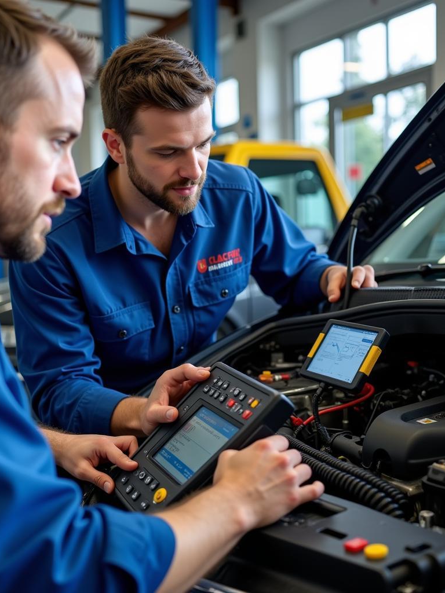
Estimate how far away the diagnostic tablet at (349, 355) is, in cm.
127.4
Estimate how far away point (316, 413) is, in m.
1.265
